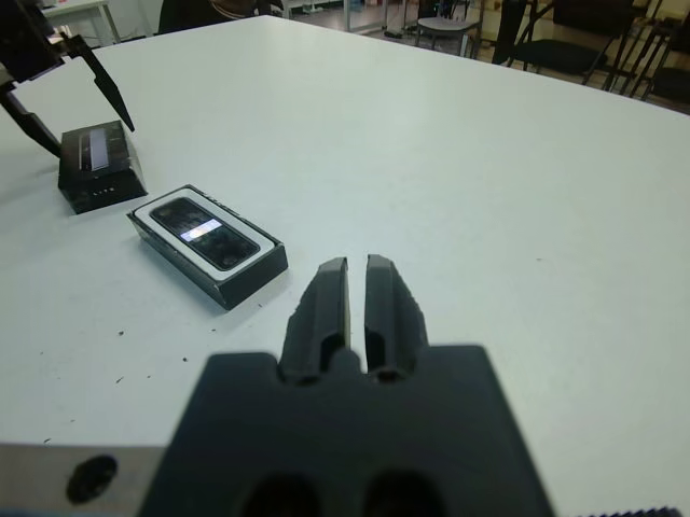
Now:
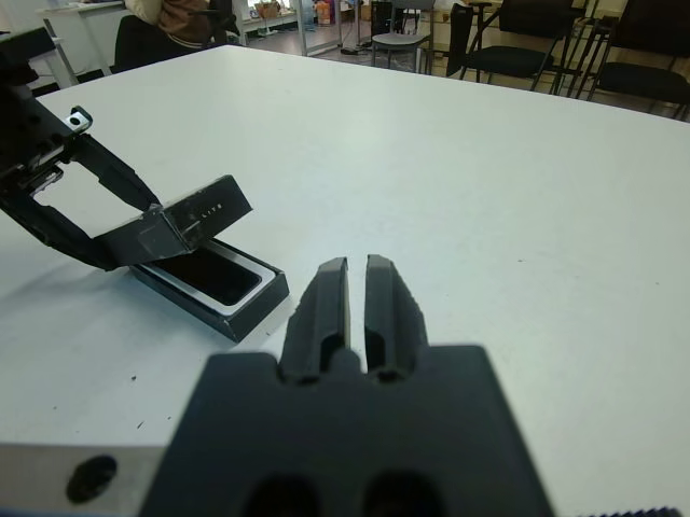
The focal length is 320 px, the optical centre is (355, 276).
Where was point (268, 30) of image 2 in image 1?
[314, 7]
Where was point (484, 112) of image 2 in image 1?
[524, 101]
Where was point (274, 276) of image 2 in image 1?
[273, 246]
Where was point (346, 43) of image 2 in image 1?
[391, 26]
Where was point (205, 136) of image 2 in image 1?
[230, 102]
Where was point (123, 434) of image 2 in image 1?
[100, 387]
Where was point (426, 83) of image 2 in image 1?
[469, 68]
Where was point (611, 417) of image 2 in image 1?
[618, 438]
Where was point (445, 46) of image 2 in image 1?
[493, 36]
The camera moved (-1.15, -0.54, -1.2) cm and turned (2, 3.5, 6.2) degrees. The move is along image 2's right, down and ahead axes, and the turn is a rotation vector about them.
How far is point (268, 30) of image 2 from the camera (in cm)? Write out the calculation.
Same point in image 1: (314, 7)
Lens distortion: small
Corrected for the turn = (314, 7) rotated by (-2, -3.5, -6.2) degrees = (268, 29)
Parallax in y = 29 − 30 = -1 px, too small to triangulate
Depth ≈ 346.3 cm
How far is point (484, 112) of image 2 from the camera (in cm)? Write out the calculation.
Same point in image 1: (524, 101)
Lens distortion: small
Corrected for the turn = (524, 101) rotated by (-2, -3.5, -6.2) degrees = (479, 104)
Parallax in y = 104 − 112 = -8 px, too small to triangulate
Depth ≈ 45.1 cm
